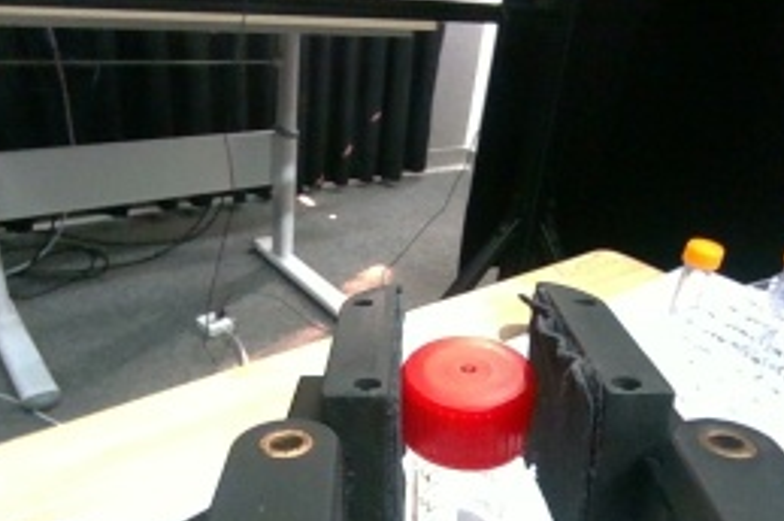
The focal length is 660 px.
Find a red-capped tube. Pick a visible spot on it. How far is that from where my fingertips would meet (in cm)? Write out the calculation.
Where the fingertips would meet: at (461, 363), depth ≈ 11.4 cm
Red-capped tube: at (464, 455), depth ≈ 9.0 cm
Ahead = object depth − fingertip depth = 9.0 − 11.4 = -2.4 cm
Right of the fingertips ≈ -0.1 cm
Down from the fingertips ≈ 1.1 cm
Total distance = √(ahead² + right² + down²) = √((-2.4)² + (-0.1)² + 1.1²) = 2.6 cm
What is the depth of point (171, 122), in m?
2.010
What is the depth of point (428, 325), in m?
0.557
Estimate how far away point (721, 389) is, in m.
0.416
